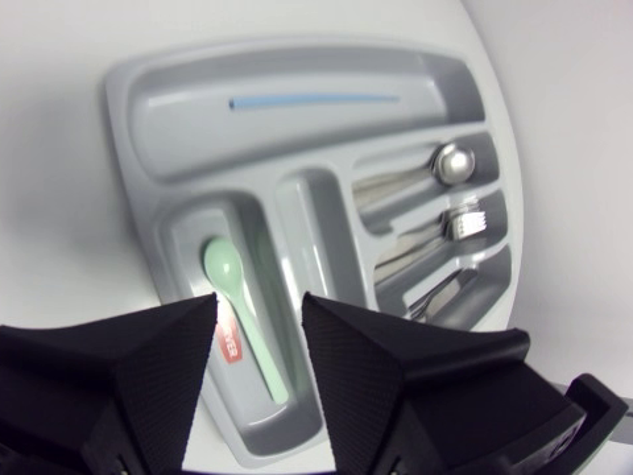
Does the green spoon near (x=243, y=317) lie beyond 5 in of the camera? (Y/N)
Y
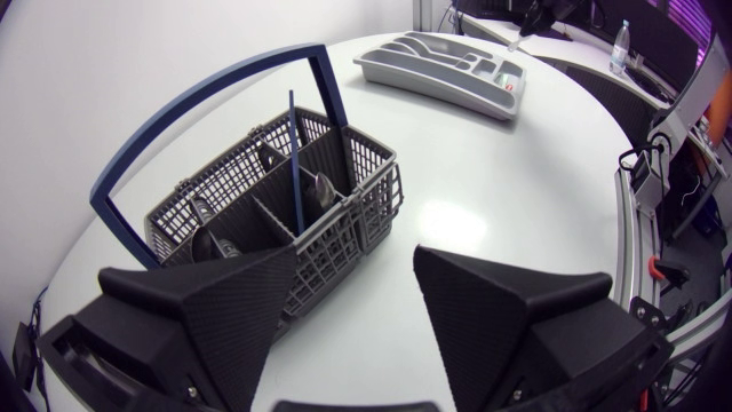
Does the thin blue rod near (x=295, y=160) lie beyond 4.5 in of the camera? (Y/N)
Y
